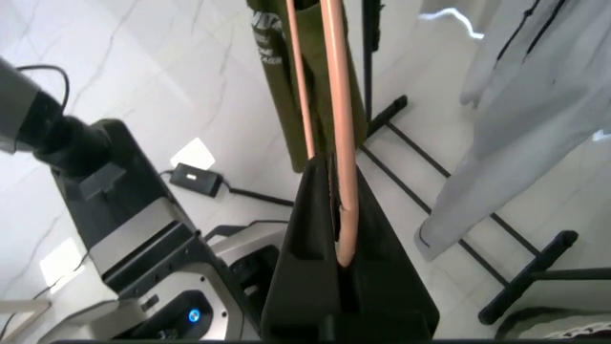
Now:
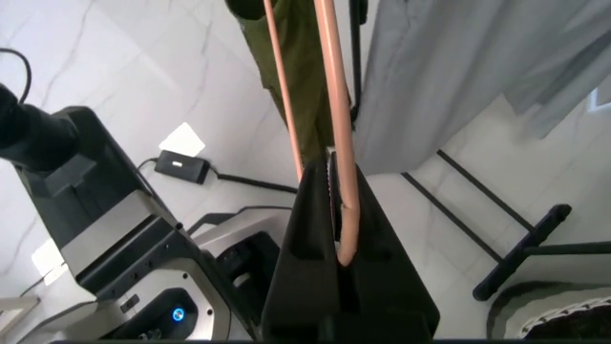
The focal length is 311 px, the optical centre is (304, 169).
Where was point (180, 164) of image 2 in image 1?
[194, 177]
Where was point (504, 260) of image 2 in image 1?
[510, 284]
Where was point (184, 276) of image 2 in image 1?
[202, 279]
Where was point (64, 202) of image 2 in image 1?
[95, 205]
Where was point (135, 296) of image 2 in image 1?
[155, 296]
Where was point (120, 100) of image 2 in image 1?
[141, 115]
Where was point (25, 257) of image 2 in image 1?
[40, 261]
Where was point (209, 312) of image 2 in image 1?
[223, 315]
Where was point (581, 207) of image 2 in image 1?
[588, 234]
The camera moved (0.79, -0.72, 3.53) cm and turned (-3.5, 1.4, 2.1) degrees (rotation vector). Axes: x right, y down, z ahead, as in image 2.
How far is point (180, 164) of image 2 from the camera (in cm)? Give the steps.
Same point in image 1: (194, 177)
Lens distortion: small
Corrected for the turn = (194, 177) rotated by (3.5, -1.4, -2.1) degrees = (185, 162)
Disparity in x = 185 − 180 = 5 px, too small to triangulate
Estimated depth ≈ 118.8 cm
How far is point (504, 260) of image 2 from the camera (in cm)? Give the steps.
Same point in image 1: (510, 284)
Lens distortion: small
Corrected for the turn = (510, 284) rotated by (3.5, -1.4, -2.1) degrees = (499, 254)
Disparity in y = 254 − 260 = -6 px, too small to triangulate
Estimated depth ≈ 93.5 cm
